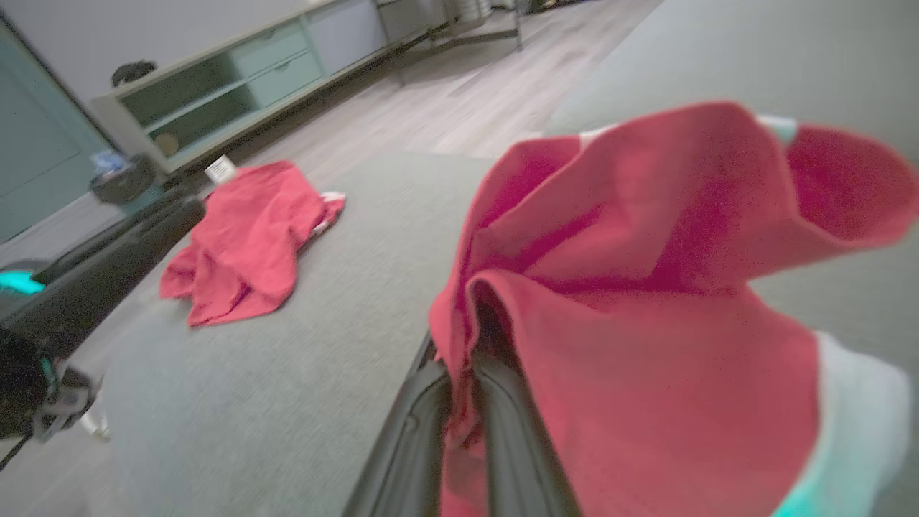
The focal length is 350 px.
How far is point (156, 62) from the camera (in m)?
1.640
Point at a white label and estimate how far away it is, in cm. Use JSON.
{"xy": [221, 171], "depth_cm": 42.4}
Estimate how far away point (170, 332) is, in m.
0.372
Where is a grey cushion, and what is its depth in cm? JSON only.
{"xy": [812, 58], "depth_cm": 43.7}
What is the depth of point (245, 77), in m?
1.739
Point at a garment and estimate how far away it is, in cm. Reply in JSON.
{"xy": [231, 271], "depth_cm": 36.9}
